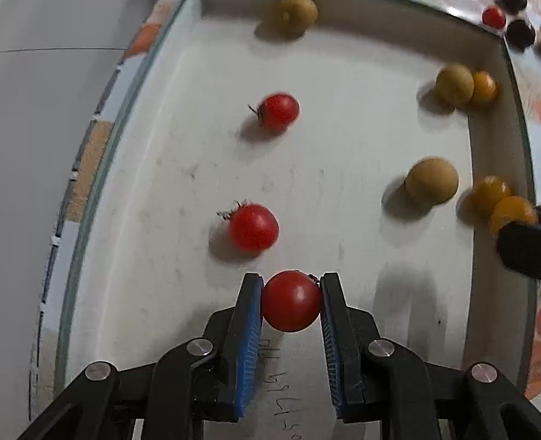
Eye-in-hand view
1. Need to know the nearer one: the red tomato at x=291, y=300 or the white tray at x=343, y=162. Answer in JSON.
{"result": "red tomato"}
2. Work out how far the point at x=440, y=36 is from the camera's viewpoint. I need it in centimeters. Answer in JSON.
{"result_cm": 18.0}
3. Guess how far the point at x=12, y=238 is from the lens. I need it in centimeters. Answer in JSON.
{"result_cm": 72.8}
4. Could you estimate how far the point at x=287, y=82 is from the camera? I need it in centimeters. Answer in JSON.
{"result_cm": 18.2}
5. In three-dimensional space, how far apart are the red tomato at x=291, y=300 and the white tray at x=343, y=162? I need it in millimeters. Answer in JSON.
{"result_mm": 87}
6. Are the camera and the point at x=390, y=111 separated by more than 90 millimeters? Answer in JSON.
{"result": true}
